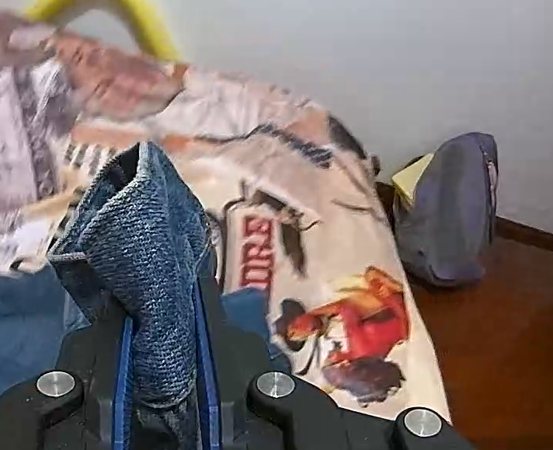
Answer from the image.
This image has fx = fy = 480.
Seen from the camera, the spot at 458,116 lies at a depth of 1.48 meters.
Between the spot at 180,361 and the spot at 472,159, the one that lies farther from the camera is the spot at 472,159.
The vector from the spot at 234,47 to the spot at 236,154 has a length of 0.86 meters.
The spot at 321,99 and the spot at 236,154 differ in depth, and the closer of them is the spot at 236,154.
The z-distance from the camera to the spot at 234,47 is 1.31 meters.
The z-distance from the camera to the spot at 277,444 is 0.07 meters.
